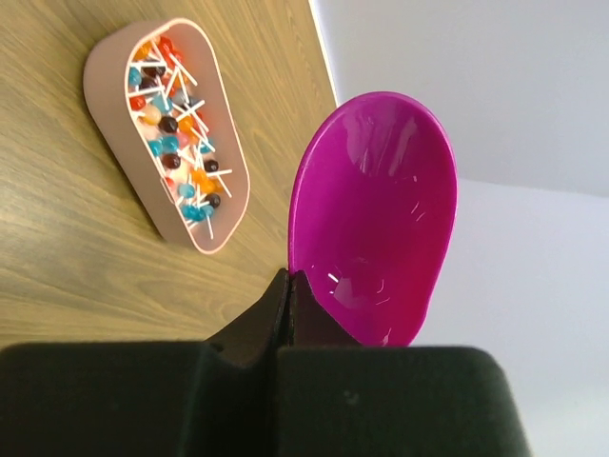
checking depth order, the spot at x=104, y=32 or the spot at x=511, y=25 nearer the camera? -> The spot at x=104, y=32 is closest.
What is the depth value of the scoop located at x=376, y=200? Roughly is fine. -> Approximately 16 cm.
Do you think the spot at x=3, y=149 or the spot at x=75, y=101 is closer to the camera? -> Should be the spot at x=3, y=149.
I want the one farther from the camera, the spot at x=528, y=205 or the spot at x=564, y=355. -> The more distant is the spot at x=528, y=205.
